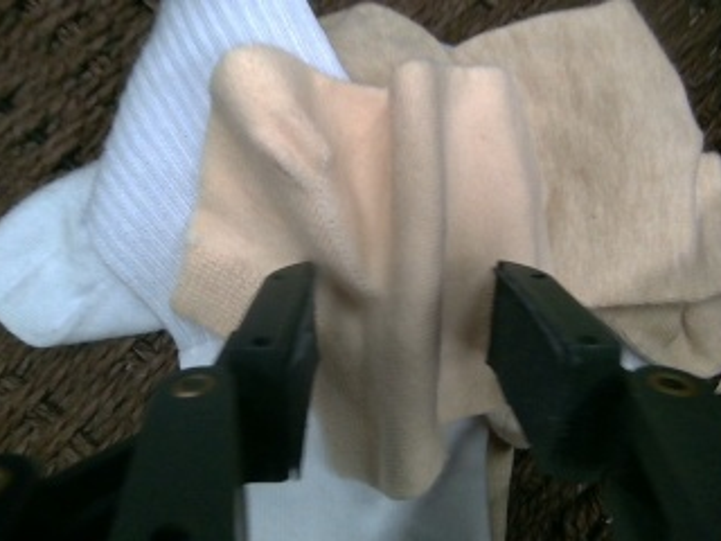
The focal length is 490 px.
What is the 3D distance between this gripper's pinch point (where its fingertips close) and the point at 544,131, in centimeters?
6.7

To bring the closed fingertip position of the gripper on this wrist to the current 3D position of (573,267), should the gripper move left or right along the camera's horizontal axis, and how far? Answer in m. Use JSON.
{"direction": "right", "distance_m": 0.049}

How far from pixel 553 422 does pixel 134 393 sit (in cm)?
10.7

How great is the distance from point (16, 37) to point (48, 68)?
0.011 metres

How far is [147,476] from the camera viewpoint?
51mm

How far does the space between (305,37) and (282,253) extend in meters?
0.047

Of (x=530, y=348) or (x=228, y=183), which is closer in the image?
(x=530, y=348)

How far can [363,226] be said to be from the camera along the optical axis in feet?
0.323

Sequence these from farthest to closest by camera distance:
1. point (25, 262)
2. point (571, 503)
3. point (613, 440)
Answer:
point (571, 503) > point (25, 262) > point (613, 440)

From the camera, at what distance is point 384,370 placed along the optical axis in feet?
0.322

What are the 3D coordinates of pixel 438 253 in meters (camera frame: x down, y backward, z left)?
(-0.003, -0.094, -0.015)

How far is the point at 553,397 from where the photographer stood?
73mm

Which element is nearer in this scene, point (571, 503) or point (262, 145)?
point (262, 145)

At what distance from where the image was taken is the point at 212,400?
62 mm

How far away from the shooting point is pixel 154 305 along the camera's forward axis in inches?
4.53

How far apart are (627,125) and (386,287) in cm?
8.5

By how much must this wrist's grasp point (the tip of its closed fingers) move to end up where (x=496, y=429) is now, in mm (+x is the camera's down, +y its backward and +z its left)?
(34, -15, -27)

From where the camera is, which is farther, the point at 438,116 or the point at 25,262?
the point at 25,262

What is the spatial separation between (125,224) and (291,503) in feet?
0.251

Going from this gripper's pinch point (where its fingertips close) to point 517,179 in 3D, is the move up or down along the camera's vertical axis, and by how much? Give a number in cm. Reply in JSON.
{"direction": "up", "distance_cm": 2.8}

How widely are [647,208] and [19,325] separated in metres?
0.163

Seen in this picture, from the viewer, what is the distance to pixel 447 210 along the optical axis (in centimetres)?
10.4

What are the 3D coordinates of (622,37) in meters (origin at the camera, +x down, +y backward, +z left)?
(-0.063, -0.130, -0.070)

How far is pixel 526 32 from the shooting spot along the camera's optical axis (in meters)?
0.131

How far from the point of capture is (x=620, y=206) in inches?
5.16

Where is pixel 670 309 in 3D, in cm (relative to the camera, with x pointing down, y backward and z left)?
(1.1, -13.7, -8.7)

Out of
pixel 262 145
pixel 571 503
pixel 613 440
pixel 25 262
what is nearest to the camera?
pixel 613 440
